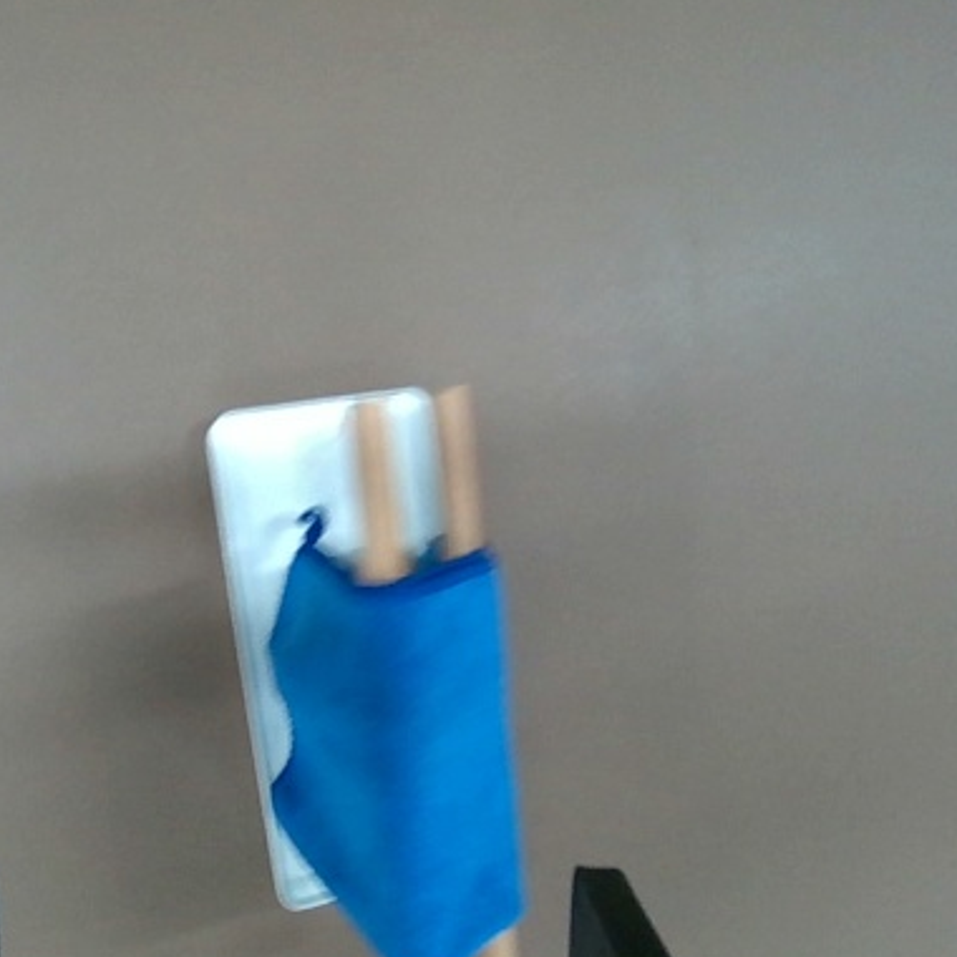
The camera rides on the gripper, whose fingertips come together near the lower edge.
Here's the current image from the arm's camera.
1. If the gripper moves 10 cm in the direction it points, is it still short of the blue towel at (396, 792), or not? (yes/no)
Yes
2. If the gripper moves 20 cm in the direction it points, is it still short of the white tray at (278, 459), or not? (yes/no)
Yes
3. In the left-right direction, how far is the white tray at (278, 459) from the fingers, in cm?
2.2 cm to the left to line up with the white tray at (278, 459).
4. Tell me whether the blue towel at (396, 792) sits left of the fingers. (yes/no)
No
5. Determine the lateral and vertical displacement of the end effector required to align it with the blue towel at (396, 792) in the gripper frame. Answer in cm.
To line the gripper up with the blue towel at (396, 792) in its own frame, it should move 2.9 cm to the right and 4.0 cm down.
